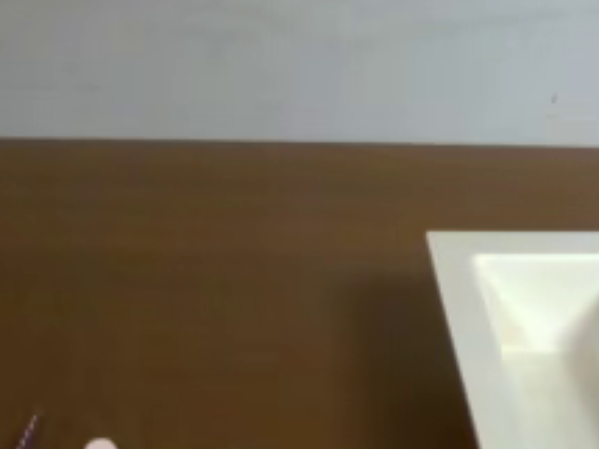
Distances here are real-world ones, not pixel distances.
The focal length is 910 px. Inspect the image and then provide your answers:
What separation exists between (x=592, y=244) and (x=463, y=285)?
0.068m

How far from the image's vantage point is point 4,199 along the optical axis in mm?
552

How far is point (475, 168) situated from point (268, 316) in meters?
0.212

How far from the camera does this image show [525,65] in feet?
1.968

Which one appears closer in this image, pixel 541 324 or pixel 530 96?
pixel 541 324

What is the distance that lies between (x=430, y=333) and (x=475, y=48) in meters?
0.242

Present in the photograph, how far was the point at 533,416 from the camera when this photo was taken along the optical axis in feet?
1.223

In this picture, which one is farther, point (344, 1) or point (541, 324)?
point (344, 1)

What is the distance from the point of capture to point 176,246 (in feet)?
1.642

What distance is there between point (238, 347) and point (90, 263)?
113 millimetres

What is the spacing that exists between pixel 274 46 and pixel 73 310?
242mm

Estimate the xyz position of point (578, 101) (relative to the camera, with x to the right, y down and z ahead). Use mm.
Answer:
(188, -82, 610)

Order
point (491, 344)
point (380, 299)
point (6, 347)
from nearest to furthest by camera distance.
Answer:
point (491, 344)
point (6, 347)
point (380, 299)

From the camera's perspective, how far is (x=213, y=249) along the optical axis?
497 millimetres

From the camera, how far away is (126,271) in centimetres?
47.9

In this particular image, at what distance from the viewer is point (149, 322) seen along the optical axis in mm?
437

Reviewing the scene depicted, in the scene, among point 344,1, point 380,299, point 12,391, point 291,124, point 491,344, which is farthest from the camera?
point 291,124

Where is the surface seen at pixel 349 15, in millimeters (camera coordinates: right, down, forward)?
(33, -133, 591)

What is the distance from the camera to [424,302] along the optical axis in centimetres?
45.1

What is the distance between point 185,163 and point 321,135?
97 millimetres

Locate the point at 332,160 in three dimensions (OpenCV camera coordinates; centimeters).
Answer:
(2.3, -4.1, 60.3)

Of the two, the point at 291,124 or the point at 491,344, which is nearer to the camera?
the point at 491,344

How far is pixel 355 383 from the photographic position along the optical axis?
393 mm
